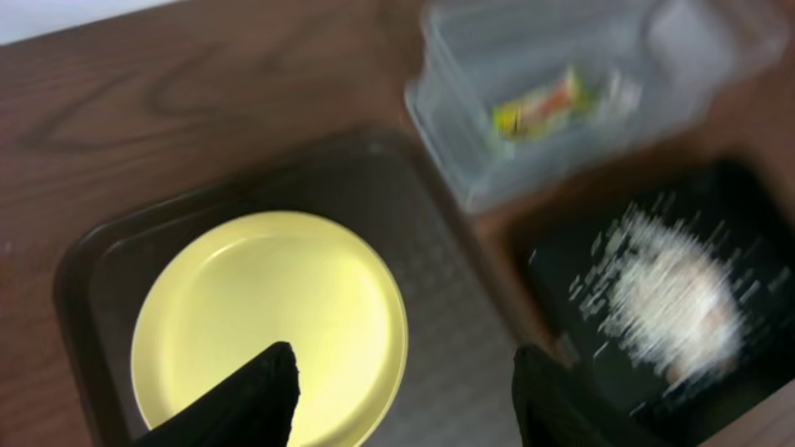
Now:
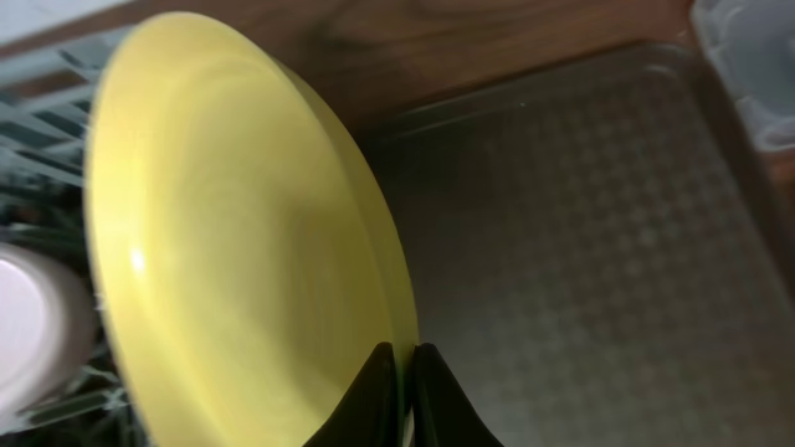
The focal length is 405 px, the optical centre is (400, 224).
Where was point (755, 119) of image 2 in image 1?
[459, 185]
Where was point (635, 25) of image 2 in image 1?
[362, 113]
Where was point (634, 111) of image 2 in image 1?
[366, 186]
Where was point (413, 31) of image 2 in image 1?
[152, 127]
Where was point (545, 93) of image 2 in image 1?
[286, 178]
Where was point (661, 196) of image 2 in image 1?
[396, 259]
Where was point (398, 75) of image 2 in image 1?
[136, 171]
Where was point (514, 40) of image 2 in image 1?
[256, 131]
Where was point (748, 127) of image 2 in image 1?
[454, 192]
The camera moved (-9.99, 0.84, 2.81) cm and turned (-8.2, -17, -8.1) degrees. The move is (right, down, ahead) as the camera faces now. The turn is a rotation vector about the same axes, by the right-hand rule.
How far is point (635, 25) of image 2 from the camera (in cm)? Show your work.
Match in image 1: (362, 113)
Lens distortion: small
Corrected for the turn = (362, 113) rotated by (8.2, 17, 8.1) degrees = (506, 48)
Parallax in x = 506 - 635 = -129 px
Pixels from centre = 506 - 400 = 106 px
Depth = (focal length × move right - pixels from centre × move ahead) / parallax = (405 × (-9.99) - 106 × 2.81) / (-129) = (-4045.95 - 297.86) / (-129) = -4343.81 / (-129) = 33.7 cm
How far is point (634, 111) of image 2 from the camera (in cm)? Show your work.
Match in image 1: (366, 186)
Lens distortion: small
Corrected for the turn = (366, 186) rotated by (8.2, 17, 8.1) degrees = (498, 129)
Parallax in x = 498 - 634 = -136 px
Pixels from centre = 498 - 400 = 98 px
Depth = (focal length × move right - pixels from centre × move ahead) / parallax = (405 × (-9.99) - 98 × 2.81) / (-136) = (-4045.95 - 275.38) / (-136) = -4321.33 / (-136) = 31.8 cm
